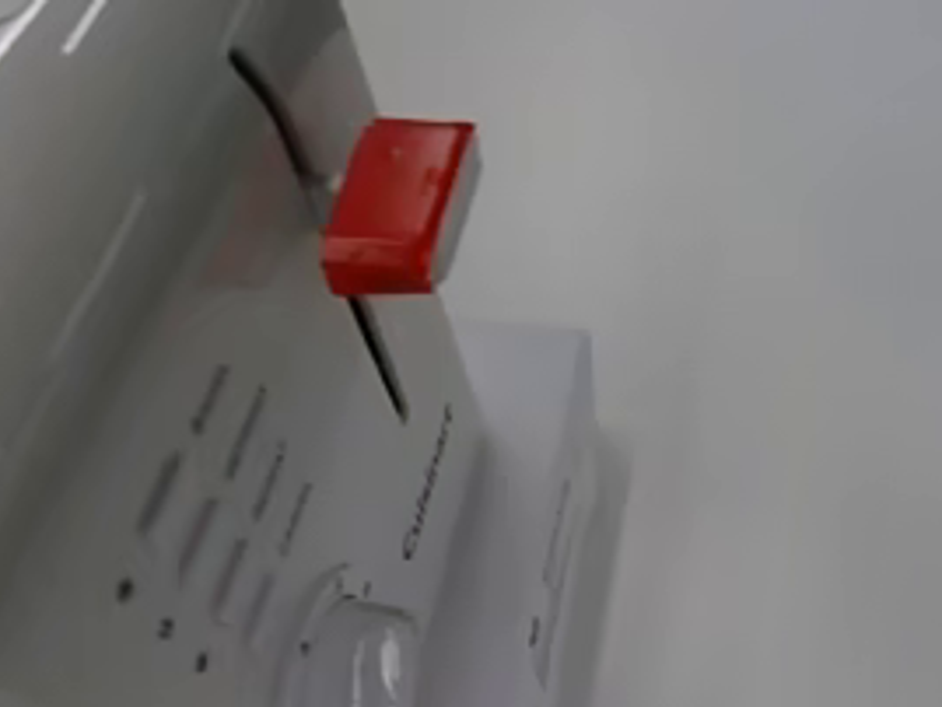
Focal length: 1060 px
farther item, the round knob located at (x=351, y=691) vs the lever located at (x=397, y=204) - the round knob
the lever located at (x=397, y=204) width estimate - 21 mm
